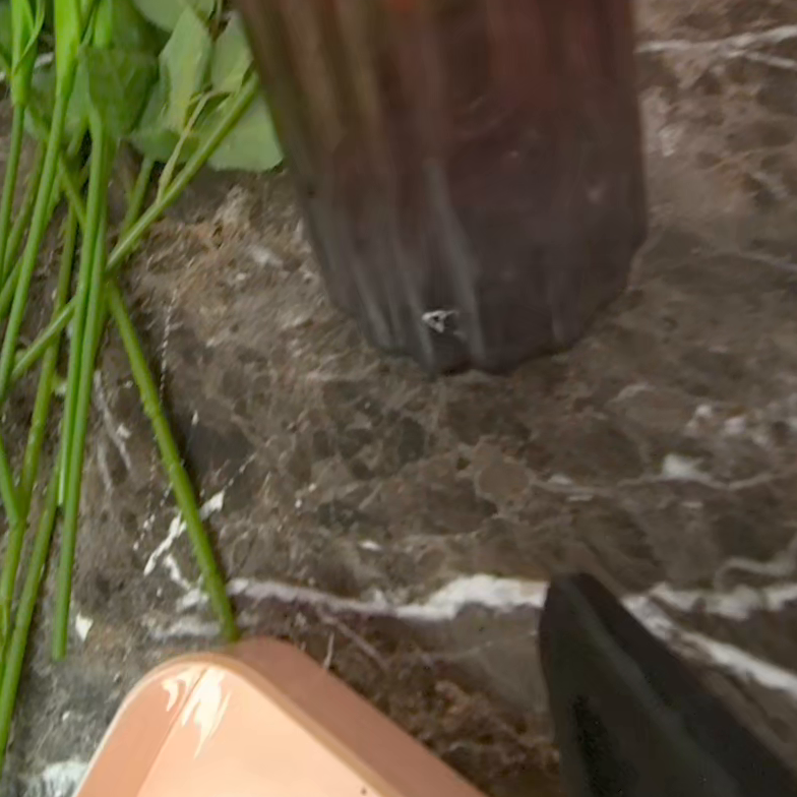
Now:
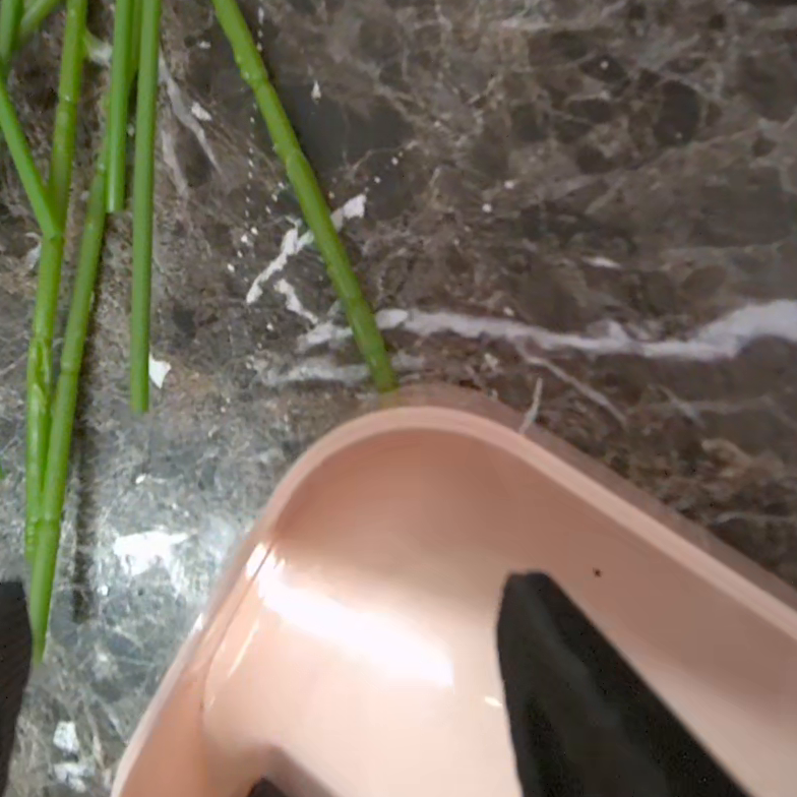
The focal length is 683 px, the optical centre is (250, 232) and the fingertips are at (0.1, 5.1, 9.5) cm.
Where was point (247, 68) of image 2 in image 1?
[148, 404]
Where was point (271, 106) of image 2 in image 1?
[163, 430]
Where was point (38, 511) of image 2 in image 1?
out of view
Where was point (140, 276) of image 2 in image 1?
[73, 553]
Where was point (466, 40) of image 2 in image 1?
[285, 385]
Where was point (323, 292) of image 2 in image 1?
[194, 565]
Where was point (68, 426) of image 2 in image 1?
[17, 671]
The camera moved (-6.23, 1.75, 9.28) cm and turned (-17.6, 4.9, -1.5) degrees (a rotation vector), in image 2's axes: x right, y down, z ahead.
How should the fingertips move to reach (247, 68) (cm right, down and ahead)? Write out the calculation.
Match in image 1: (148, 404)
Lens distortion: small
Corrected for the turn = (148, 404) rotated by (17.6, -4.9, 1.5) degrees = (89, 188)
Disparity in x = 89 - 247 = -158 px
Pixels from centre = 89 - 250 = -161 px
Depth = (focal length × move right - pixels from centre × move ahead) / disparity = (683 × (-6.23) - (-161) × 9.28) / (-158) = (-4255.09 - (-1494.08)) / (-158) = -2761.01 / (-158) = 17.5 cm
Right of the camera ≈ -0.1 cm
Down from the camera ≈ -3.9 cm
Offset = (right, down, depth) - fingertips = (-0.1, -3.9, 17.5) - (0.1, 5.1, 9.5) = (-0.2, -9.0, 8.0) cm
Would closing now pinch that exact spot? no
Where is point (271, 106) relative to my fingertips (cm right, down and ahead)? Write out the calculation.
Match in image 1: (163, 430)
Lens distortion: small
Corrected for the turn = (163, 430) rotated by (17.6, -4.9, 1.5) degrees = (105, 213)
Disparity in x = 105 - 271 = -166 px
Pixels from centre = 105 - 250 = -145 px
Depth = (focal length × move right - pixels from centre × move ahead) / disparity = (683 × (-6.23) - (-145) × 9.28) / (-166) = (-4255.09 - (-1345.6)) / (-166) = -2909.49 / (-166) = 17.5 cm
Right of the camera ≈ 0.6 cm
Down from the camera ≈ -3.0 cm
Offset = (right, down, depth) - fingertips = (0.6, -3.0, 17.5) - (0.1, 5.1, 9.5) = (0.5, -8.1, 8.0) cm
Would closing now pinch that exact spot? no
